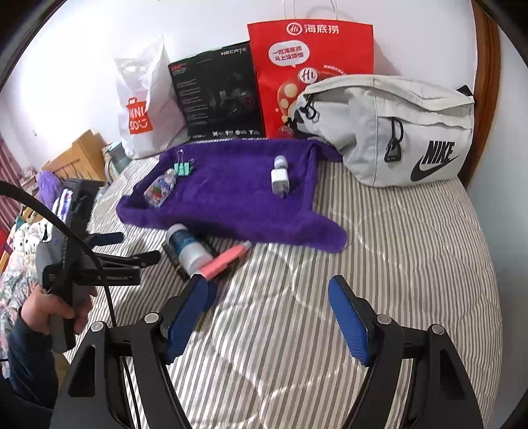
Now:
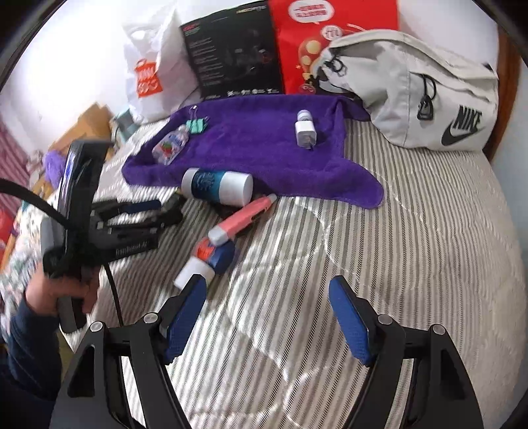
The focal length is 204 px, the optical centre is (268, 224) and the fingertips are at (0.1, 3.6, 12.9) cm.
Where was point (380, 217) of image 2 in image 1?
[343, 260]
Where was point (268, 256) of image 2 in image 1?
[244, 296]
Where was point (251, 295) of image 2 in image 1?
[231, 328]
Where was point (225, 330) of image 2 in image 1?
[210, 355]
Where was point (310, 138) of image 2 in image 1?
[284, 187]
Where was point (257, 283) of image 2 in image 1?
[236, 319]
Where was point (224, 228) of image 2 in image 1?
[206, 274]
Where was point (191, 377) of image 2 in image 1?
[184, 393]
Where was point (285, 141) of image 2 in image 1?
[263, 188]
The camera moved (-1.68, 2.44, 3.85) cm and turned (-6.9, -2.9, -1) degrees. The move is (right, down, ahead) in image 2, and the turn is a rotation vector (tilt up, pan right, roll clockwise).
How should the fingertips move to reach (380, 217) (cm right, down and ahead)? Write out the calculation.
In image 1: (343, 260)
Lens distortion: too large to triangulate
Depth by eye ≈ 19.5 cm
Right of the camera ≈ 12.1 cm
Down from the camera ≈ -0.7 cm
From the fingertips = (right, down, depth) - fingertips = (12.1, -0.7, 19.5) - (0.1, 3.6, 12.9) = (12.0, -4.3, 6.6) cm
Would the fingertips close on that exact spot? no
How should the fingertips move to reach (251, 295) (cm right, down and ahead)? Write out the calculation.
In image 1: (231, 328)
Lens distortion: too large to triangulate
Depth by eye ≈ 17.6 cm
Right of the camera ≈ -1.5 cm
Down from the camera ≈ 6.4 cm
From the fingertips = (right, down, depth) - fingertips = (-1.5, 6.4, 17.6) - (0.1, 3.6, 12.9) = (-1.6, 2.8, 4.7) cm
Would the fingertips close on that exact spot? no
